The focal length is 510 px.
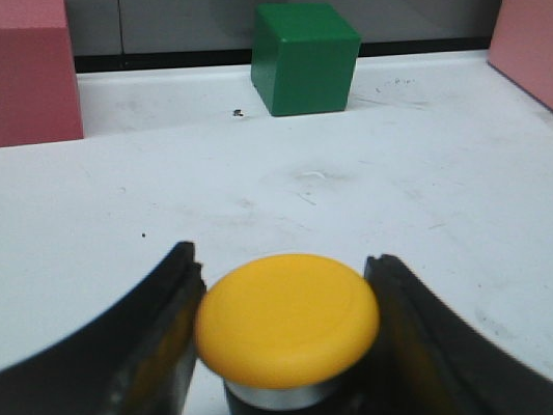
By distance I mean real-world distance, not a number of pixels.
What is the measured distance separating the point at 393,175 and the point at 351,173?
2.3cm

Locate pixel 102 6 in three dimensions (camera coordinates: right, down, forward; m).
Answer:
(-0.101, -0.116, 0.293)

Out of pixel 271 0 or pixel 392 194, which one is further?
pixel 271 0

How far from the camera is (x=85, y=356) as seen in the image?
0.075 m

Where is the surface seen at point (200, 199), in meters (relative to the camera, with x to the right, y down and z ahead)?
(-0.035, -0.004, 0.237)

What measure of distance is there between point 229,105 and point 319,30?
6.8cm

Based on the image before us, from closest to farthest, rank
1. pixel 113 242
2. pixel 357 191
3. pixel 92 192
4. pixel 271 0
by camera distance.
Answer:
pixel 113 242
pixel 92 192
pixel 357 191
pixel 271 0

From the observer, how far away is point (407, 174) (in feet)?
0.885

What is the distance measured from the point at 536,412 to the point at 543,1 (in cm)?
33.1

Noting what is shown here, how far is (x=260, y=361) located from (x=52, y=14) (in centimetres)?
20.4

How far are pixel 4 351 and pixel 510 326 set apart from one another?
7.19 inches

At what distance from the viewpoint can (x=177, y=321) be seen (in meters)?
0.097

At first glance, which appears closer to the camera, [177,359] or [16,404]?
[16,404]

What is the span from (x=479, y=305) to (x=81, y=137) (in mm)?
204

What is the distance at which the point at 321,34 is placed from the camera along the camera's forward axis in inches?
10.86

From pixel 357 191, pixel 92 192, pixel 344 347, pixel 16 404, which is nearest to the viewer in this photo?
pixel 16 404

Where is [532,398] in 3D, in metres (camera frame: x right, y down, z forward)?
(0.034, 0.025, 0.068)

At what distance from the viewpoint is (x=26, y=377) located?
0.070 m

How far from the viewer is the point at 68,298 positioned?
0.190 metres

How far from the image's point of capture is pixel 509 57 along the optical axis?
1.176 ft

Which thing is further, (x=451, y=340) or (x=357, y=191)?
(x=357, y=191)

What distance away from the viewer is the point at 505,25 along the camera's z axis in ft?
1.167

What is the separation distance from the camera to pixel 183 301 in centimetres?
10.0
